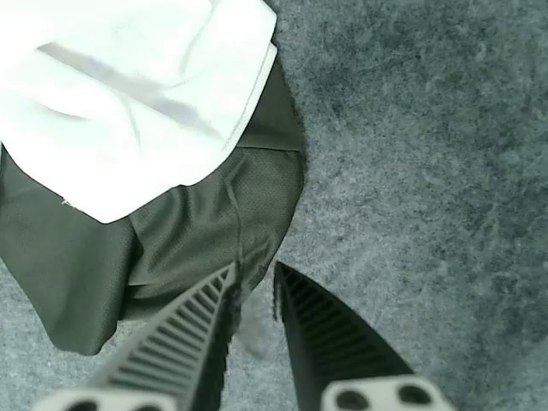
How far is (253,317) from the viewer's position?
0.772 feet

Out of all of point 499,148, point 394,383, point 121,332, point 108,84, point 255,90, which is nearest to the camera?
point 394,383

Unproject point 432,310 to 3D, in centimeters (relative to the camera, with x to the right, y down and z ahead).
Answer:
(9.4, 6.2, 23.0)

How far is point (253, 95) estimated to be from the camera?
0.181m

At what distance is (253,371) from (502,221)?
0.566 feet

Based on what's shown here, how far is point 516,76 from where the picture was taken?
0.193m

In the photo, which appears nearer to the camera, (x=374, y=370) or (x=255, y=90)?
(x=374, y=370)

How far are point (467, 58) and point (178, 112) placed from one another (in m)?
0.142

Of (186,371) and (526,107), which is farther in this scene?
(526,107)

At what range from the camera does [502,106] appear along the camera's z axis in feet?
0.648

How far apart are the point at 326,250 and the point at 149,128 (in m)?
0.117

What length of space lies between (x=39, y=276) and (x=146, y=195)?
93 millimetres

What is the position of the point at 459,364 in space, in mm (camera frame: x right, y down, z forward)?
(114, 97, 239)

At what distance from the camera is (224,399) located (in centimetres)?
25.4

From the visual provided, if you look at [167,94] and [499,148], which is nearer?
[167,94]

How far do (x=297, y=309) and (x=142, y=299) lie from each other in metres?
0.124

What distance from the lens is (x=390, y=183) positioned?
0.210 m

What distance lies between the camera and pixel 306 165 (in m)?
0.208

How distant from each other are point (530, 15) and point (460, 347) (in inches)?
7.27

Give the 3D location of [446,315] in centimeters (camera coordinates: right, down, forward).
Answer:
(10.2, 6.5, 23.1)

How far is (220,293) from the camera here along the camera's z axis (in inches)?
4.35

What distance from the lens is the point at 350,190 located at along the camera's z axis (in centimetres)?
21.1

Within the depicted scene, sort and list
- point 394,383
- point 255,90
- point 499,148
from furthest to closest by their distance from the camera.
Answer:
point 499,148
point 255,90
point 394,383
